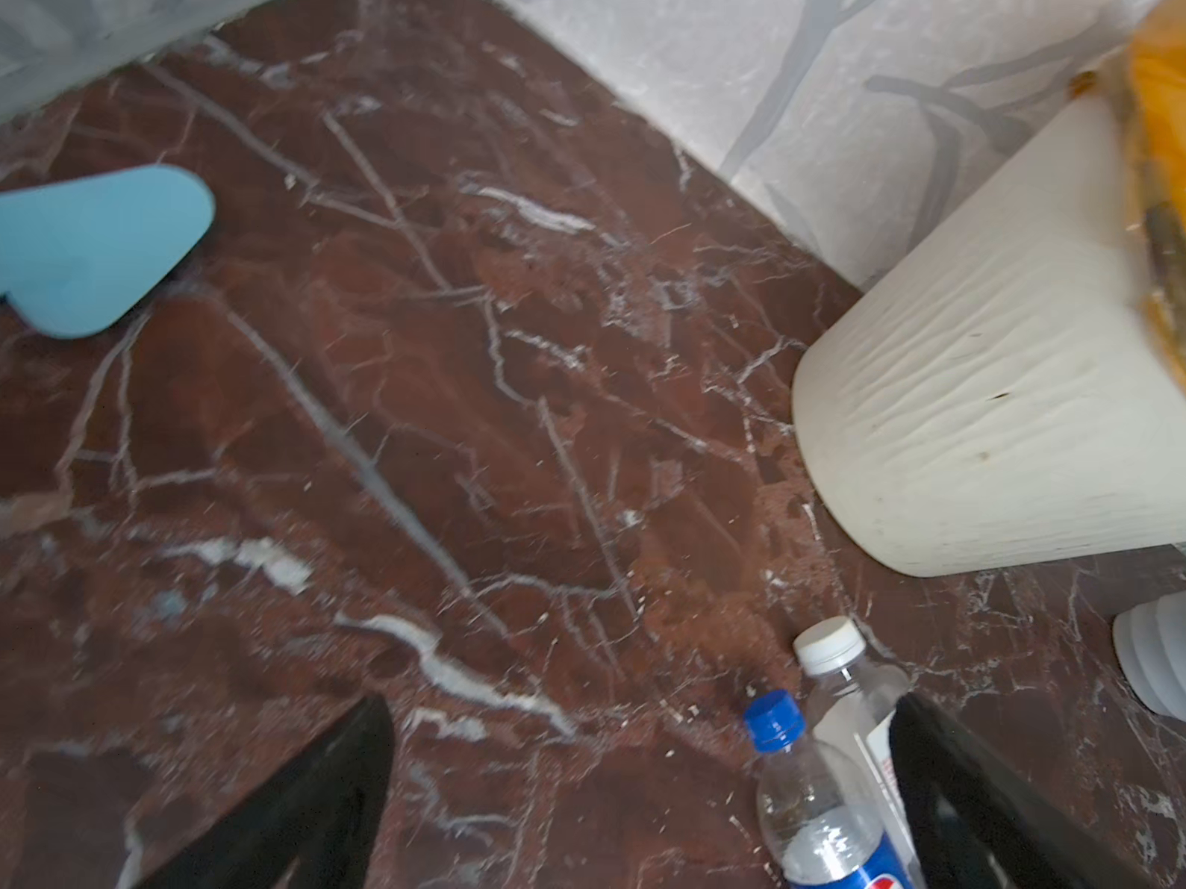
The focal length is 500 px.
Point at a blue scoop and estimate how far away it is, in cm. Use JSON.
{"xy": [75, 246], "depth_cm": 23.0}
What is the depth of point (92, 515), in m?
0.208
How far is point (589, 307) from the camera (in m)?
0.369
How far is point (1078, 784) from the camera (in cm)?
40.8
